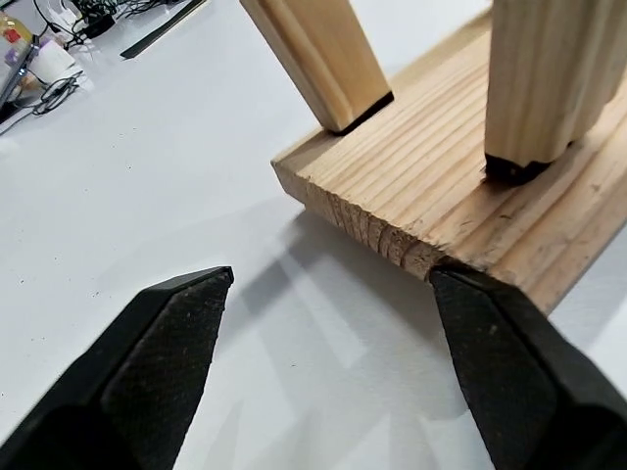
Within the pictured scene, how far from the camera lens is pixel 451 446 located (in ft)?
0.313

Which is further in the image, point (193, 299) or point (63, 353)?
point (63, 353)

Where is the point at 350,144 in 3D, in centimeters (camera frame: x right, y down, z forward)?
(1.2, -4.9, 13.3)

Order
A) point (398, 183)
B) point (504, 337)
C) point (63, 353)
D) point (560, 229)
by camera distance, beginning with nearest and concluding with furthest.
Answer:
point (504, 337) < point (560, 229) < point (398, 183) < point (63, 353)

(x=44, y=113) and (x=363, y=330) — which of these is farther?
(x=44, y=113)

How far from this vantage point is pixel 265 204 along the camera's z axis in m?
0.188

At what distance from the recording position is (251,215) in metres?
0.185

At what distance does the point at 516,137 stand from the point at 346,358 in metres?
0.098

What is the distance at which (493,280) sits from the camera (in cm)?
7.4

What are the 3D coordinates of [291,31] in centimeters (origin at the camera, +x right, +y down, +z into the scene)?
(-1.2, -8.8, 11.7)

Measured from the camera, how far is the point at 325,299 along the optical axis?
0.139 metres

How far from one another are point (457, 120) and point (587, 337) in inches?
3.63

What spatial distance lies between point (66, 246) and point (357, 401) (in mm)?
240

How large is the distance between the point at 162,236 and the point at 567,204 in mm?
210

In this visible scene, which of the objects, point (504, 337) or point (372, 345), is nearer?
point (504, 337)

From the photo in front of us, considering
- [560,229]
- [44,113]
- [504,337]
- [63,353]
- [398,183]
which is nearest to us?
[504,337]

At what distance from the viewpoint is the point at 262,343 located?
13.5cm

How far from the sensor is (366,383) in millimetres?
113

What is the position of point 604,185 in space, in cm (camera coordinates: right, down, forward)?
(8.7, -2.1, 9.1)

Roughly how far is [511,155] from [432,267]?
44mm

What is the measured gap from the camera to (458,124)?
0.118 meters

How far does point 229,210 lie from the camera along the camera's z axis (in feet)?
0.635
